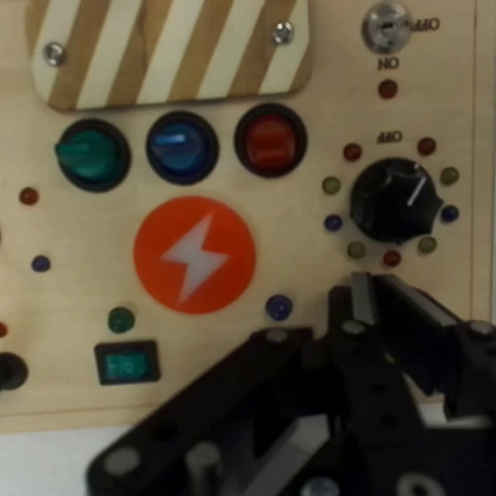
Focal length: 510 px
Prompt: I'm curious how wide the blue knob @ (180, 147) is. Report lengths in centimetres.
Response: 2.2 cm

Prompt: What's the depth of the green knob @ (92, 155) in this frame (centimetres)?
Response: 15.4 cm

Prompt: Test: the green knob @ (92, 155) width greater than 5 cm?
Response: No

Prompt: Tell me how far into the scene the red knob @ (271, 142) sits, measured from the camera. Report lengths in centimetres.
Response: 15.4 cm

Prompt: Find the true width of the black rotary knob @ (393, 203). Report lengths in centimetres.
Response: 2.6 cm

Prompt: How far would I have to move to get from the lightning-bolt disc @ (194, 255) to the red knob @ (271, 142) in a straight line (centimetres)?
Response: 4.4 cm

